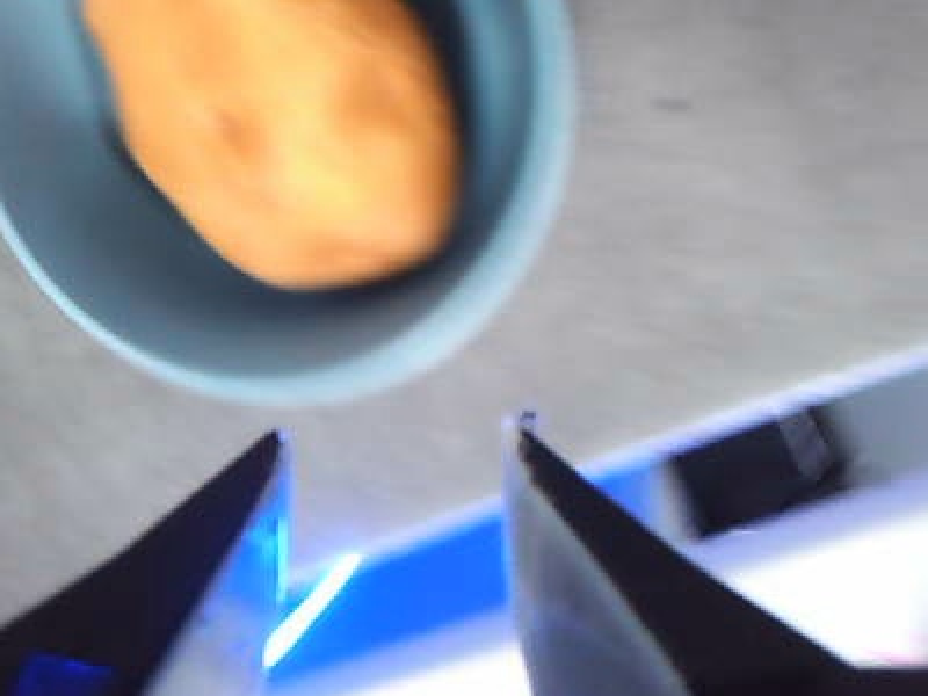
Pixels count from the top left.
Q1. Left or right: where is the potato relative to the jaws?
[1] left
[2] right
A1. [1] left

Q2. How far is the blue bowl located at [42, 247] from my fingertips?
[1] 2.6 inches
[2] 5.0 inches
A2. [2] 5.0 inches

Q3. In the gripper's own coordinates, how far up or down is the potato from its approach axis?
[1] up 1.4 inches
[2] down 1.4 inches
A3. [1] up 1.4 inches

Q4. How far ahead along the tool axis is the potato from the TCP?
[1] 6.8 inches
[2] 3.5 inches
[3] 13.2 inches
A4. [2] 3.5 inches

